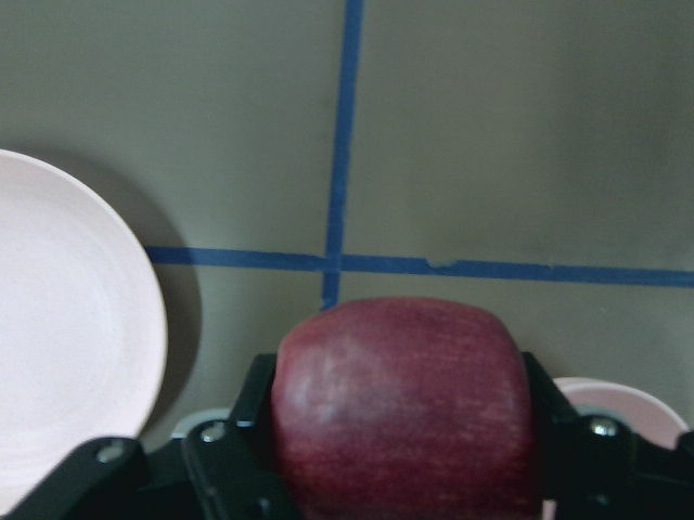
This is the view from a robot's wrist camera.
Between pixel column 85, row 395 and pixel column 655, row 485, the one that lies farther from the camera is pixel column 85, row 395.
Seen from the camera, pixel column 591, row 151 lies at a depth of 11 inches.
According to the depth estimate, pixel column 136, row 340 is 11 inches from the camera.
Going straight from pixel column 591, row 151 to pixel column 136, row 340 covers 11 inches.
